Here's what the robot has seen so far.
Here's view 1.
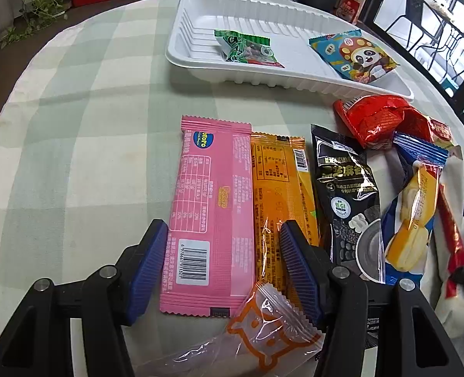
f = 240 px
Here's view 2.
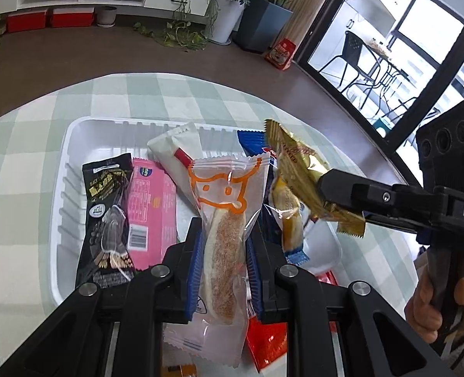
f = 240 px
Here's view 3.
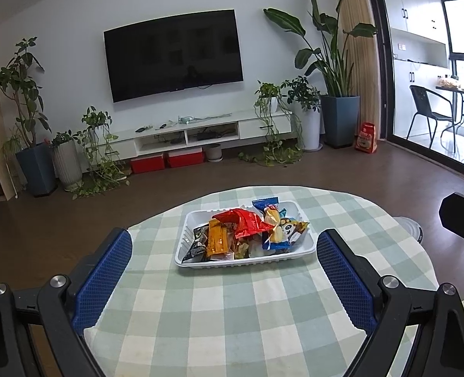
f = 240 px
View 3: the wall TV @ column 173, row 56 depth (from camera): 80 inches.
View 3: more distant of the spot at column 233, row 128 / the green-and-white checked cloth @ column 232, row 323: The spot at column 233, row 128.
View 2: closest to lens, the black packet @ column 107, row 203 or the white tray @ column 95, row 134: The black packet.
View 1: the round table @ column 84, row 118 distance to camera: 6 inches.
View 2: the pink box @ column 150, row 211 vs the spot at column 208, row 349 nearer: The spot at column 208, row 349.
